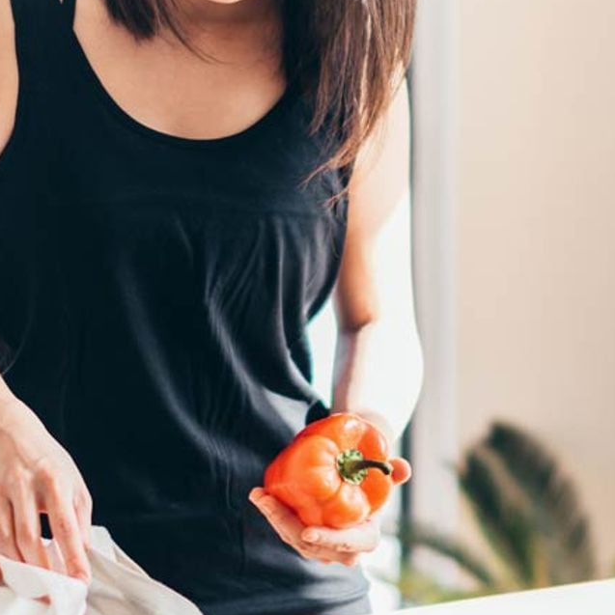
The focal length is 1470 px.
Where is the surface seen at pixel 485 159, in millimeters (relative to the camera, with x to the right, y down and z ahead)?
(384, -319, 3160)

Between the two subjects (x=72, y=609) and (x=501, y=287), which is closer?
(x=72, y=609)

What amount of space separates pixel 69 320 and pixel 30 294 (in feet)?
0.15

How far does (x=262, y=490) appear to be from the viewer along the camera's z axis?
150 centimetres

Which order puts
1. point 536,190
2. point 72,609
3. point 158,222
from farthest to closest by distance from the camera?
point 536,190, point 158,222, point 72,609

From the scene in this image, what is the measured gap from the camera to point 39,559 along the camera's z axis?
1213 mm

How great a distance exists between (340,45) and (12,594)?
2.32 feet

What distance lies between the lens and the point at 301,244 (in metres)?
1.56

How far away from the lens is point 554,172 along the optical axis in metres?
3.15

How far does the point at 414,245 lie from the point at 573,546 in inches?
30.1

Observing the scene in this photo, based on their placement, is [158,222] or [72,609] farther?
[158,222]

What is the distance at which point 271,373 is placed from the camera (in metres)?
1.62

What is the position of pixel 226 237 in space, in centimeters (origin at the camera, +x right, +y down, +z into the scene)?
(-8, -7, 151)

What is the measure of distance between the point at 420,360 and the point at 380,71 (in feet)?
1.16

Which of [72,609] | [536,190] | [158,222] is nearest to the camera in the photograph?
[72,609]

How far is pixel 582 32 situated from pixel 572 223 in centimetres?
41

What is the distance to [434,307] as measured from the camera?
334cm

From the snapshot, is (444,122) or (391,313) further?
(444,122)

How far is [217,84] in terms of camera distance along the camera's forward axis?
154cm

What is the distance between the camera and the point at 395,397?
5.44 feet

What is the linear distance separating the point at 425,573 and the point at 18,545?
2220mm

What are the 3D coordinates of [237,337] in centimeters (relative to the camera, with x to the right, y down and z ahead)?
(-7, 3, 158)

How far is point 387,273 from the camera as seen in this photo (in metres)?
1.73
